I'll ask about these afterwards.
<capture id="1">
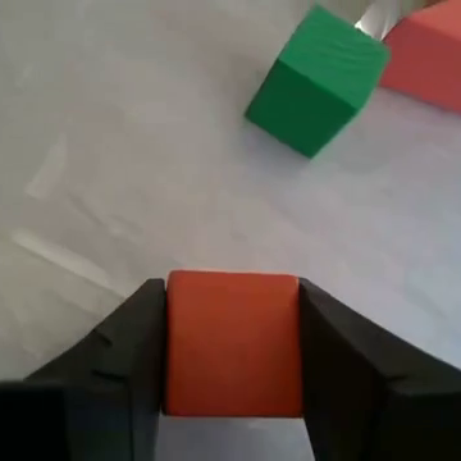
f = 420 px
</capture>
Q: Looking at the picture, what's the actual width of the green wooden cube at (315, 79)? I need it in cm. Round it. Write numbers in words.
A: Three centimetres
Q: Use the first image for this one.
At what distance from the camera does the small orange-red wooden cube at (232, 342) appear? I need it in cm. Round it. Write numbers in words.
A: Nine centimetres
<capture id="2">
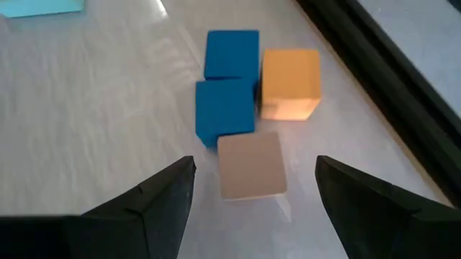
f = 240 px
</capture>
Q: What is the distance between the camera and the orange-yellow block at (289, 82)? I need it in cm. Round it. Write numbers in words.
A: Eleven centimetres
